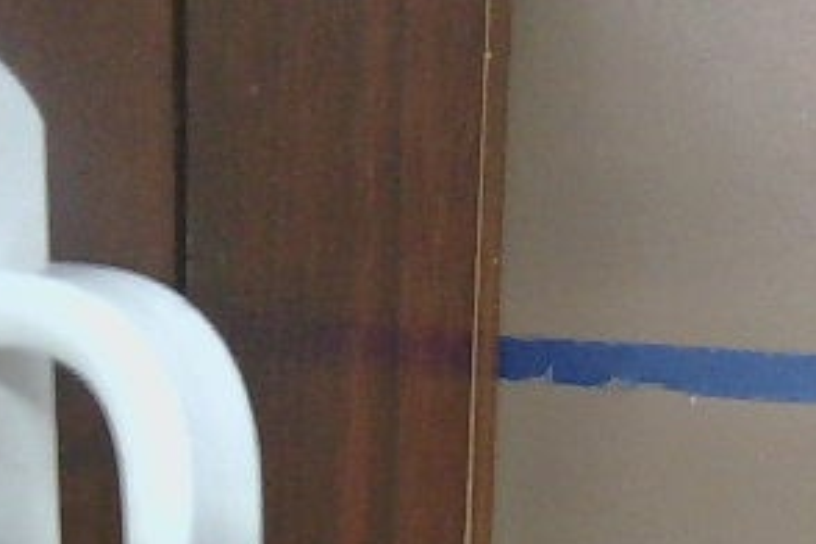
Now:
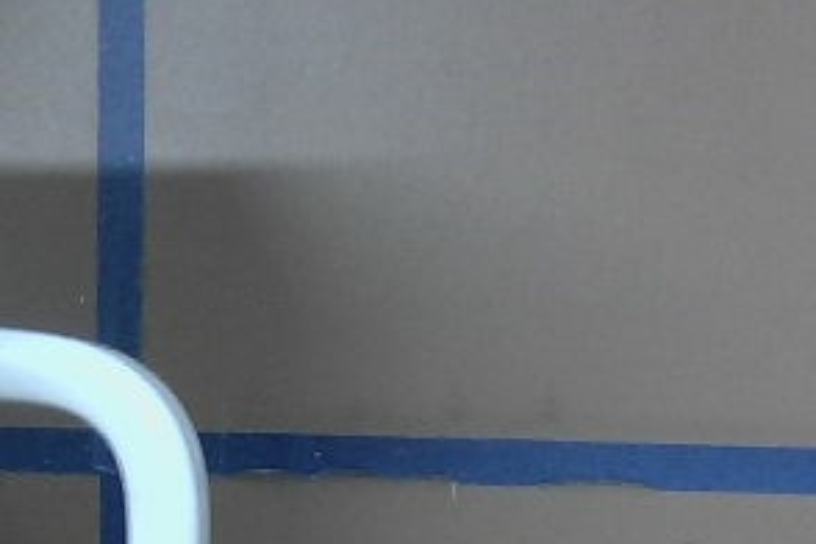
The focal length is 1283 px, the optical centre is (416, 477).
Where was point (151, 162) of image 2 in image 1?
out of view
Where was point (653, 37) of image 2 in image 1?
out of view
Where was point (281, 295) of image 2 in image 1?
out of view
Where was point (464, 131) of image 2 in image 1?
out of view
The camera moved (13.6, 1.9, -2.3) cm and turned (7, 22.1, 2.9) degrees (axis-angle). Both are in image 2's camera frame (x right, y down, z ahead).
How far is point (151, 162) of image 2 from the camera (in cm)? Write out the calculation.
Same point in image 1: out of view, so can't triangulate
Depth by eye ≈ 27.0 cm
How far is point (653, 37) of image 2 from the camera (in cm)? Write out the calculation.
Same point in image 1: out of view, so can't triangulate
Depth by eye ≈ 26.2 cm
